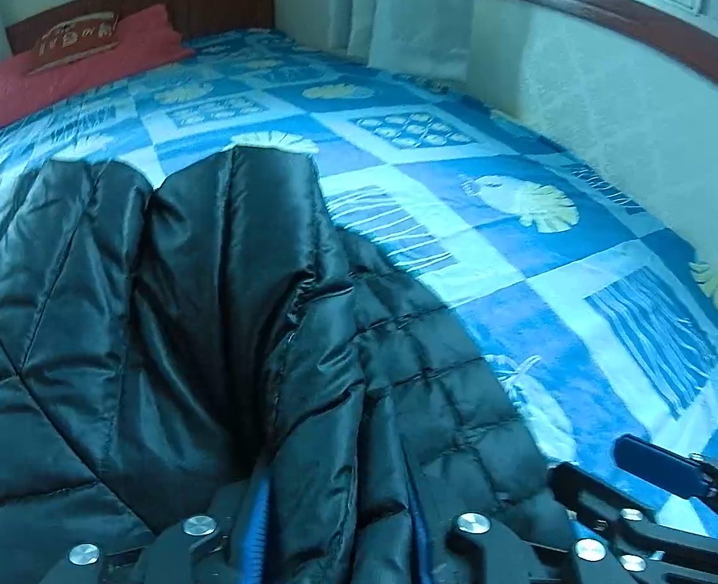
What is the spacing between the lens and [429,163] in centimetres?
48.2

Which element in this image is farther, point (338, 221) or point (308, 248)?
point (338, 221)

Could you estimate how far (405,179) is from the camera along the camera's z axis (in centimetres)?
44.3

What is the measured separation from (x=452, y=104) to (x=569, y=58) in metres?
0.25

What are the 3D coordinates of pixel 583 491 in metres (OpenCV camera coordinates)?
(0.089, 0.073, 0.121)

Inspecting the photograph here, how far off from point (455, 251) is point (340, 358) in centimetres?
24.4

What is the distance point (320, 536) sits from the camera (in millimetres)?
97

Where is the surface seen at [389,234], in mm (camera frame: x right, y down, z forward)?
(28, -53, 361)

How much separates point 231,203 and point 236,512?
12.8 cm

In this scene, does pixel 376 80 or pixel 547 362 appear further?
pixel 376 80

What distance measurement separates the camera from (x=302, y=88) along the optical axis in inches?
28.64

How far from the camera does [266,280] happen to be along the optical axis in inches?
5.79

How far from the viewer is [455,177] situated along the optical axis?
460 millimetres

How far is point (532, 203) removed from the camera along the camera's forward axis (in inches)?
17.26

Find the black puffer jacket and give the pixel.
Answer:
[127, 339]

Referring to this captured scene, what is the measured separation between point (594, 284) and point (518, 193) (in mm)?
158

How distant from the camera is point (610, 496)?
0.11 m

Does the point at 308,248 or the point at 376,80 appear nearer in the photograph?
the point at 308,248
